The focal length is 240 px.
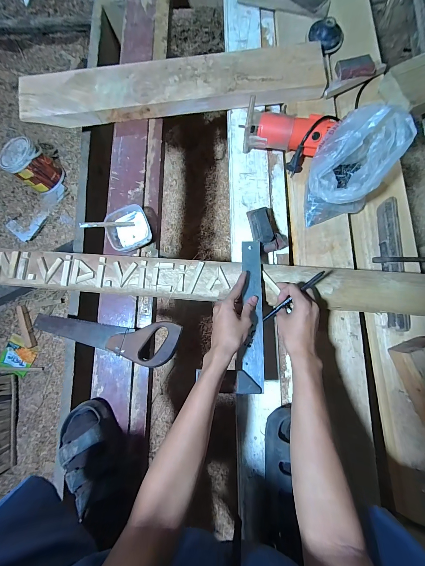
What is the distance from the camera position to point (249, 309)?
0.46 m

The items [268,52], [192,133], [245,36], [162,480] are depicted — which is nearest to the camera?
[162,480]

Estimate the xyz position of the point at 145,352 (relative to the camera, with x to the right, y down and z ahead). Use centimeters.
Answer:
(-14.7, 15.2, 52.7)

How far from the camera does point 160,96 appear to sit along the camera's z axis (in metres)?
0.59

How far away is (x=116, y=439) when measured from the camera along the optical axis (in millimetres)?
484

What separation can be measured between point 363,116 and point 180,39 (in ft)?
4.90

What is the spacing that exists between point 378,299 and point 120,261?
552mm

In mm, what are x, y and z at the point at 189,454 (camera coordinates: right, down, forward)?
(-32, 239, 336)

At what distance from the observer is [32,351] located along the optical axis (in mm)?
1184

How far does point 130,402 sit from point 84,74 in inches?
32.16

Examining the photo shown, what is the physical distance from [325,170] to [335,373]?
1.420 feet

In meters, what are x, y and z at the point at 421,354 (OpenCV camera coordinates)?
(0.397, 0.136, 0.458)

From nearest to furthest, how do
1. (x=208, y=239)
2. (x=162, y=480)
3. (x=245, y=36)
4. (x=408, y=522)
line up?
1. (x=162, y=480)
2. (x=408, y=522)
3. (x=245, y=36)
4. (x=208, y=239)

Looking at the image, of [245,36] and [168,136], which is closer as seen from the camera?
[245,36]

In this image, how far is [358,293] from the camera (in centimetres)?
49.3

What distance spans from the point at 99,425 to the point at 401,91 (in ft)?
3.21

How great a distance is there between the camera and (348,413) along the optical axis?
51.1 cm

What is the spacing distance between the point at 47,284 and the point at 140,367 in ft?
0.94

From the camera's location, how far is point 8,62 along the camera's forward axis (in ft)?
5.11

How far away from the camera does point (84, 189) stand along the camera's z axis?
66.2cm

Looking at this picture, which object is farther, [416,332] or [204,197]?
[204,197]

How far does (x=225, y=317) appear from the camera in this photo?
1.405 feet

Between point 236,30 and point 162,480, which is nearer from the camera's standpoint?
point 162,480
